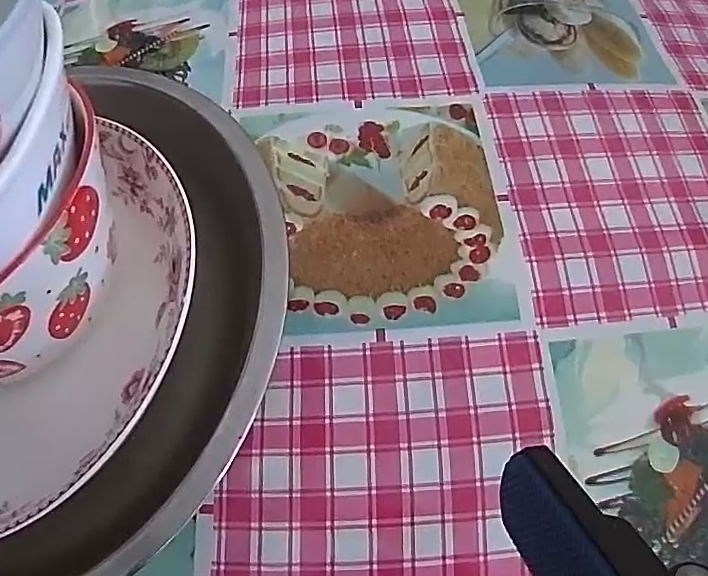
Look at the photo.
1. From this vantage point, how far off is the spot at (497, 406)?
8.6 in.
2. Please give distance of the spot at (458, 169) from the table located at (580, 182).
2.3 in.
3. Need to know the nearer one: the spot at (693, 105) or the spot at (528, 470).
The spot at (528, 470).
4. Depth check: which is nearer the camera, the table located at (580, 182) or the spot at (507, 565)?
The spot at (507, 565).
